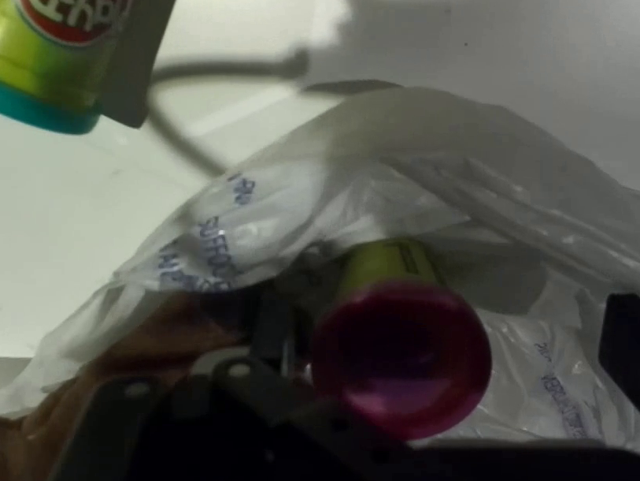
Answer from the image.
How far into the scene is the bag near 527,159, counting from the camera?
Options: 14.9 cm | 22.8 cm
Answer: 14.9 cm
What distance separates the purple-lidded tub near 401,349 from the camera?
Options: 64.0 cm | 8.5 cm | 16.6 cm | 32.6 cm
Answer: 16.6 cm
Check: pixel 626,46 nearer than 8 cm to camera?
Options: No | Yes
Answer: No
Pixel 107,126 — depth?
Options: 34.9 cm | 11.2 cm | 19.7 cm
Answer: 19.7 cm
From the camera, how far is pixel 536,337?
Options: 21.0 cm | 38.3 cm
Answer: 21.0 cm
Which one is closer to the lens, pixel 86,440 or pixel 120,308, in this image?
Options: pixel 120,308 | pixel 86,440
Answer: pixel 86,440
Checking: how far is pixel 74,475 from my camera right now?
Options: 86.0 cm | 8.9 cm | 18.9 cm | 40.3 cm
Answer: 8.9 cm
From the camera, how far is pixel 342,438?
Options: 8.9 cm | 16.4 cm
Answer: 8.9 cm
